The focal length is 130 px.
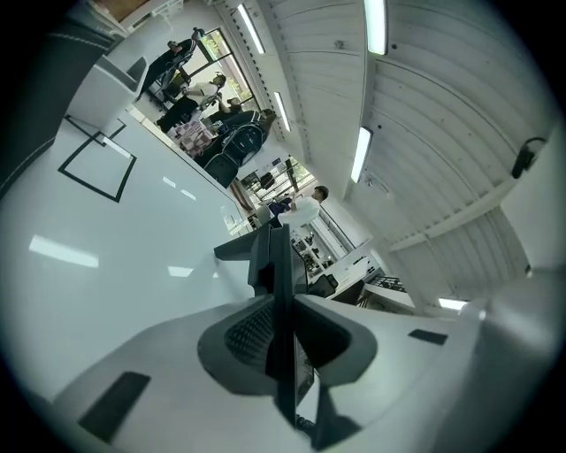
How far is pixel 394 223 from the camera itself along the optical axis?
2.42 m

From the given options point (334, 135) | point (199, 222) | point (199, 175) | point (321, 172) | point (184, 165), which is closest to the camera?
point (199, 222)

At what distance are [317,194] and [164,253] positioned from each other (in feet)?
6.76

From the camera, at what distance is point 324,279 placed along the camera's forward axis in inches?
113.99

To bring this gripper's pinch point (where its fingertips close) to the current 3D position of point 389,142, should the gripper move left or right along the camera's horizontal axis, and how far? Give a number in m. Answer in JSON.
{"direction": "right", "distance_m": 1.620}

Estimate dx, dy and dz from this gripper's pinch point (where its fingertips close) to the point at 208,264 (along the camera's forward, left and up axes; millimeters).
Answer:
(60, 110, 4)

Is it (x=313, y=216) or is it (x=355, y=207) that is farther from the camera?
(x=355, y=207)

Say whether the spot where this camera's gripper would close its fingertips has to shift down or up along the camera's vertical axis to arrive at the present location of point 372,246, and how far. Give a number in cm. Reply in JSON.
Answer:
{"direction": "down", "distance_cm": 42.6}

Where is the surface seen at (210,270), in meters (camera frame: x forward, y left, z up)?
(0.168, 0.097, -0.057)

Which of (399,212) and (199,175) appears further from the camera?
(399,212)

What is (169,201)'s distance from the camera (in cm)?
16.1

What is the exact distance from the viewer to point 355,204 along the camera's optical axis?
11.661 feet

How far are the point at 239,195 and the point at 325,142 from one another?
311.3 centimetres

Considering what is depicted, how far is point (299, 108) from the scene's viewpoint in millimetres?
2725

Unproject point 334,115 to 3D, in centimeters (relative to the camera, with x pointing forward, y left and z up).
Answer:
(206.3, -104.9, 223.8)

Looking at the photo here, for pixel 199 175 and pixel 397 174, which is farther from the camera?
pixel 397 174

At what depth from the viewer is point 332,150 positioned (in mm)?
2988

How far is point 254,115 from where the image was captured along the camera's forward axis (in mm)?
1161

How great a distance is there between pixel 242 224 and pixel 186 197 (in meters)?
0.21

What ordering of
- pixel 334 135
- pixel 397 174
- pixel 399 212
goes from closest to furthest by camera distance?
pixel 397 174 → pixel 399 212 → pixel 334 135

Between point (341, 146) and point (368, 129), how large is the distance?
1.29m

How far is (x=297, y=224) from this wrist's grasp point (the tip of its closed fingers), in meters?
1.89

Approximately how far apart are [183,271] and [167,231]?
0.175 ft

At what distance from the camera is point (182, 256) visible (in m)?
0.14

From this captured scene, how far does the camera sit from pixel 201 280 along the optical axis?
14.2 cm

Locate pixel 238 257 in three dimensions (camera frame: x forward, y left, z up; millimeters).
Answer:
(167, 56, -38)

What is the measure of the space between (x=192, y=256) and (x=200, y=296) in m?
0.05
